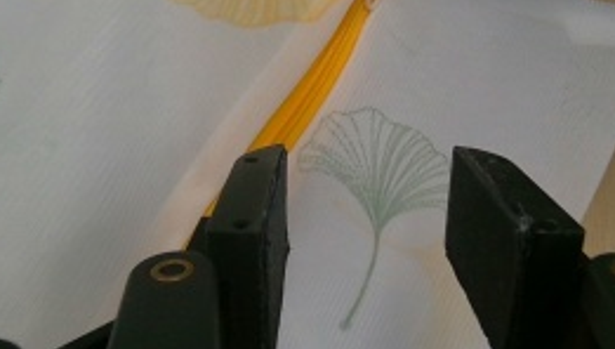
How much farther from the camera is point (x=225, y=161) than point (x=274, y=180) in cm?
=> Roughly 6.4 cm.
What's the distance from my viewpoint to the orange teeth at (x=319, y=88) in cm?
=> 18.0 cm or so.
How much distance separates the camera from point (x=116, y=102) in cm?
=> 15.3 cm, roughly.
